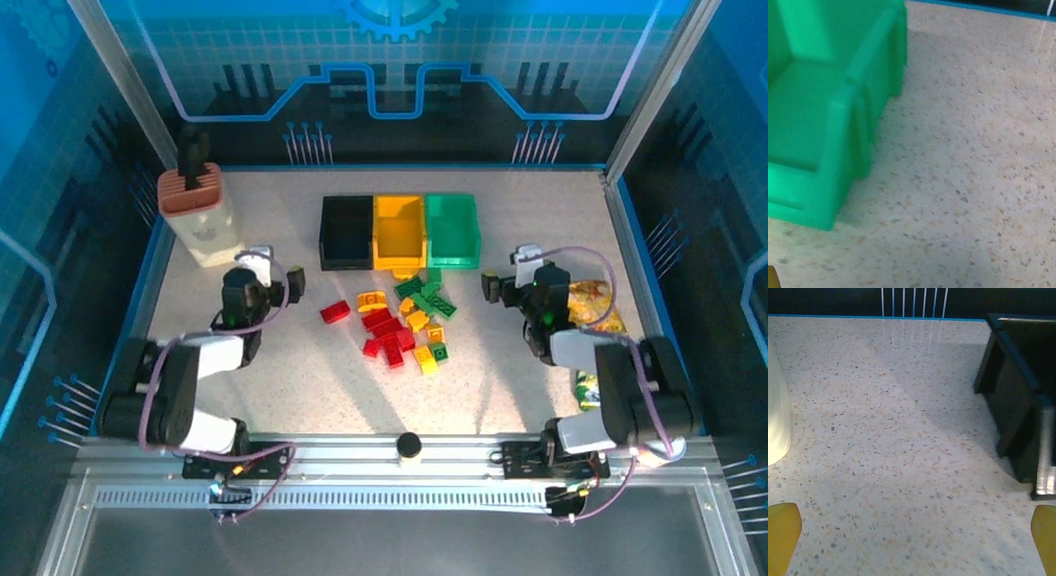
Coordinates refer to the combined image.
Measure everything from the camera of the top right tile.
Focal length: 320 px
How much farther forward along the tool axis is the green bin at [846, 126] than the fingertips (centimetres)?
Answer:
About 7.9 cm.
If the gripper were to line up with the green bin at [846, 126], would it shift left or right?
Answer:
The answer is left.
